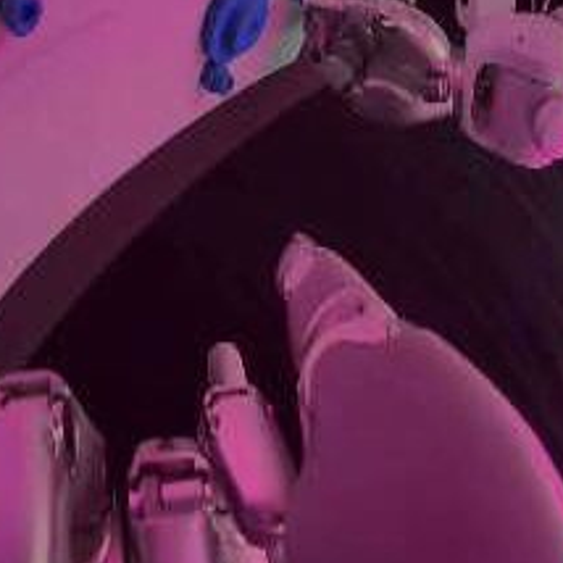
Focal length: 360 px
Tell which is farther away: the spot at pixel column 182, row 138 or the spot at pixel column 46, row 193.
The spot at pixel column 182, row 138, by depth.
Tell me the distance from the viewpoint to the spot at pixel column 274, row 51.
34.8 centimetres.
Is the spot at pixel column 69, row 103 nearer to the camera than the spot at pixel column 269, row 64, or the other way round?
The spot at pixel column 69, row 103 is closer.
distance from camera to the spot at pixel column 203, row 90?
28.7 centimetres or so.
